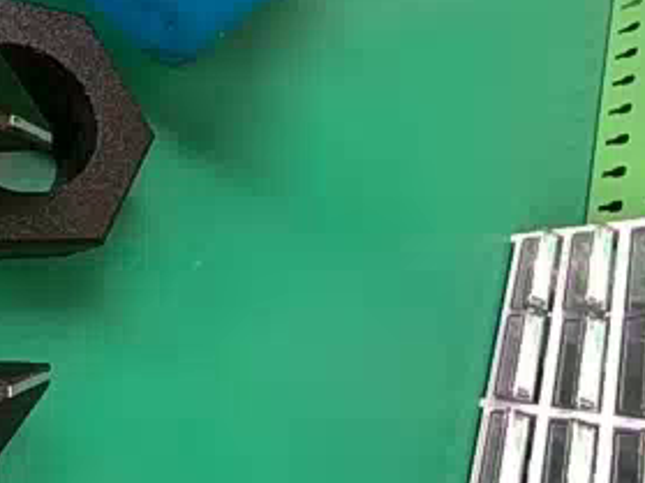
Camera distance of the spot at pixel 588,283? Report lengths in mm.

414 millimetres.

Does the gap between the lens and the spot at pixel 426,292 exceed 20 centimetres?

Yes.

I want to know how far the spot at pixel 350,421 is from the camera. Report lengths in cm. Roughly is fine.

32 centimetres, roughly.

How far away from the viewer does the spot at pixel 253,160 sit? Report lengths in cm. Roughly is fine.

It's roughly 28 centimetres from the lens.

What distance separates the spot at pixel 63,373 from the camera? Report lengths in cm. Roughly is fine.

Estimated at 20 centimetres.

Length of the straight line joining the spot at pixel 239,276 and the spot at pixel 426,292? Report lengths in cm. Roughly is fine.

Just about 18 centimetres.

